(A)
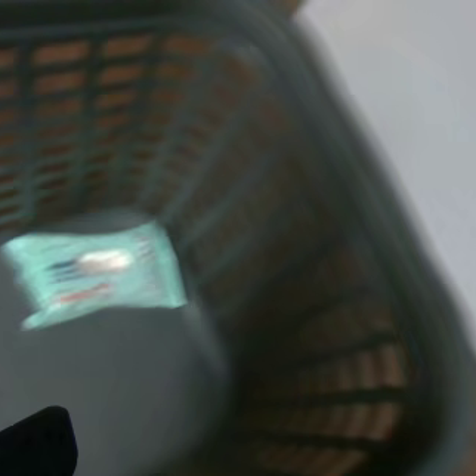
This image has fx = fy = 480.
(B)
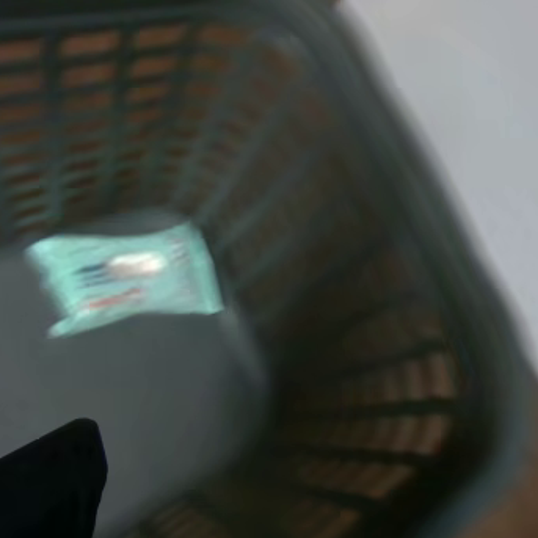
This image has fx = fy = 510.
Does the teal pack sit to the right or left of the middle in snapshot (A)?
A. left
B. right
A. left
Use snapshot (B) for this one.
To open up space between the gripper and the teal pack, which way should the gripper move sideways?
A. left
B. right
B. right
